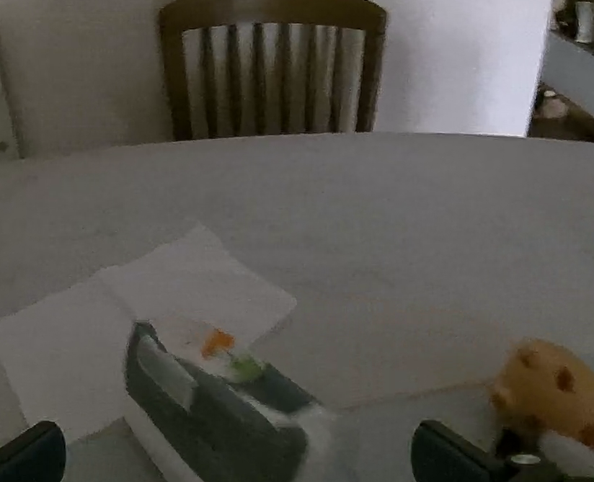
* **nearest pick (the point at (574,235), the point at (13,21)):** The point at (574,235).
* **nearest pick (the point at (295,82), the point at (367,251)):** The point at (367,251).
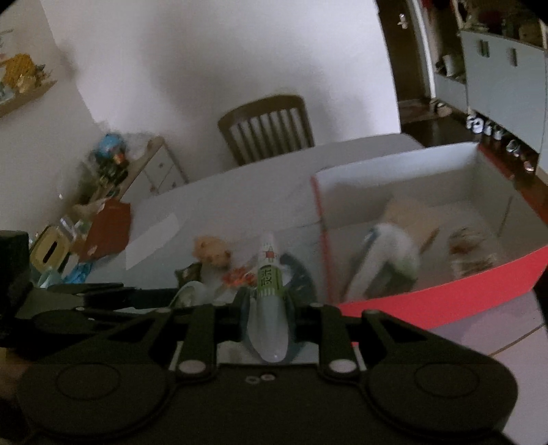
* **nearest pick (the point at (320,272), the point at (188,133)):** The point at (320,272).
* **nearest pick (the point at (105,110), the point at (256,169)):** The point at (256,169).
